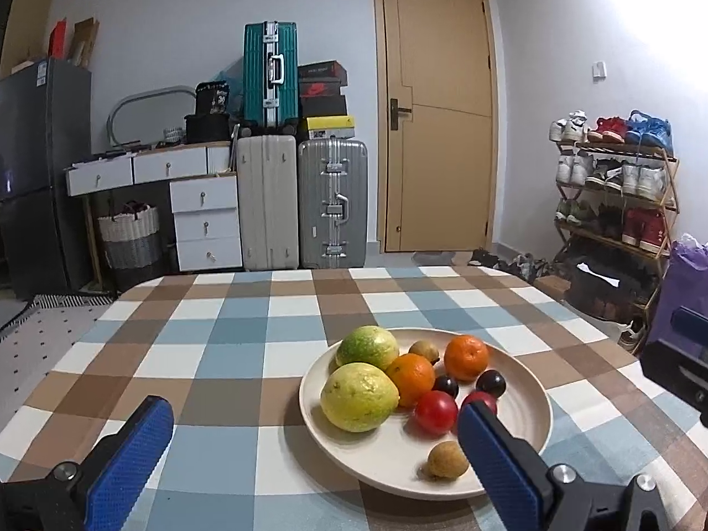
### Could you tell me the width of the yellow-green fruit seen at (x=358, y=396), in centimetres?
approximately 4.8 centimeters

### How far is the cream plate from where the picture was taken, in centimetres?
approximately 20.8 centimeters

### Estimate how far the yellow-green fruit seen at (x=358, y=396) lies from the cream plate seen at (x=386, y=456) in the physical scene. Measure in centimetres.
approximately 4.8 centimeters

